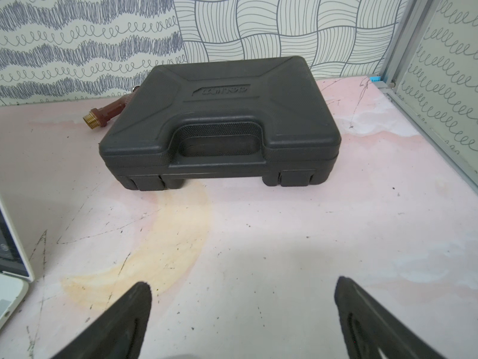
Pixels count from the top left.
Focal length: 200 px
Operator: sideways offset the slim silver laptop at (3, 258) vs gripper
A rough figure will do.
Robot: Left: 20 centimetres.
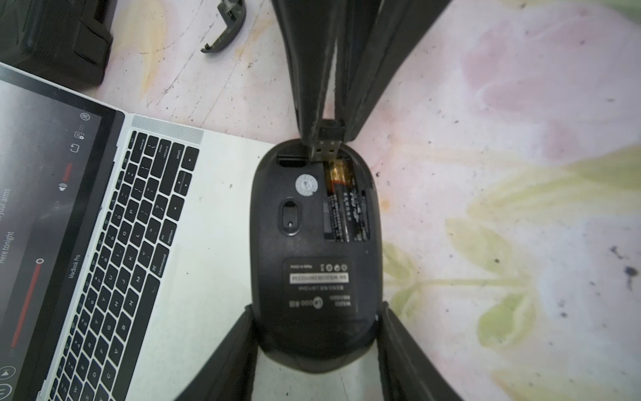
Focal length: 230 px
Operator: sideways offset the laptop at (125, 291) vs gripper
A rough figure will do.
Robot: Left: 16 centimetres.
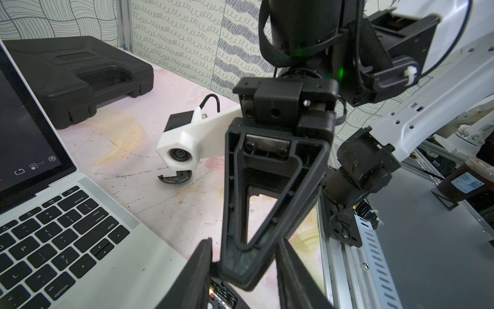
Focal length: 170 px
Operator: sideways offset the black case at (78, 72) vs gripper
A rough figure will do.
Robot: Left: 30 centimetres.
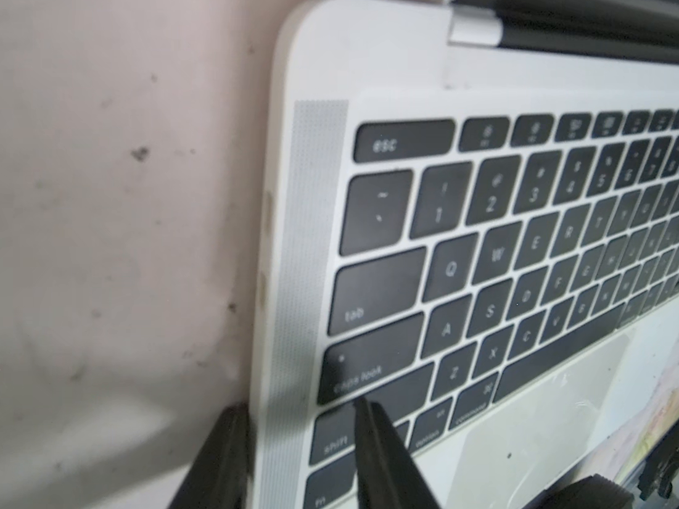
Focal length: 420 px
Operator: sideways offset the laptop at (528, 108) vs gripper
A rough figure will do.
Robot: Right: 5 centimetres.
